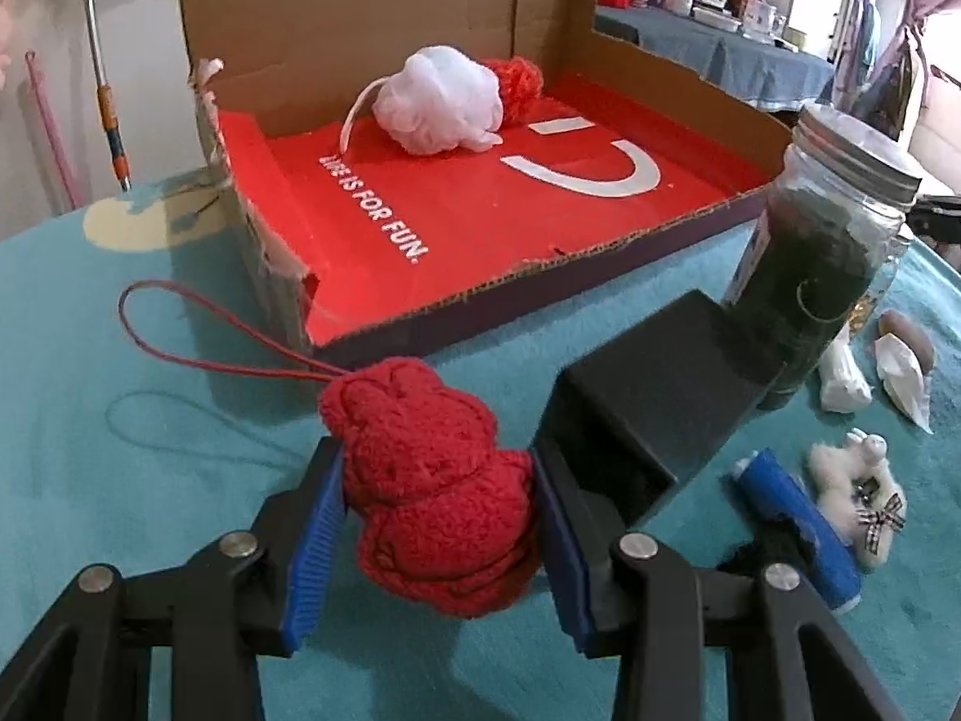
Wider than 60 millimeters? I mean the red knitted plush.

No.

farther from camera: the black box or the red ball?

The red ball, by depth.

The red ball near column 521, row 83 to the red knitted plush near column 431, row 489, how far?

Around 349 millimeters.

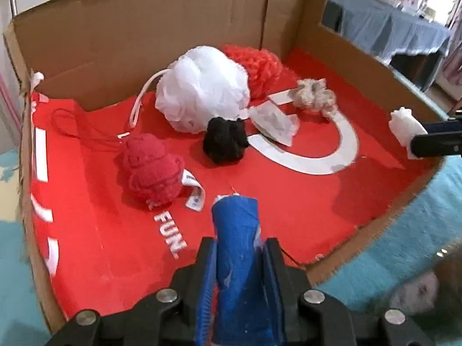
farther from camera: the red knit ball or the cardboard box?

The cardboard box, by depth.

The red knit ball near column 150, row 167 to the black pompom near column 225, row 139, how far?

Around 65 millimeters.

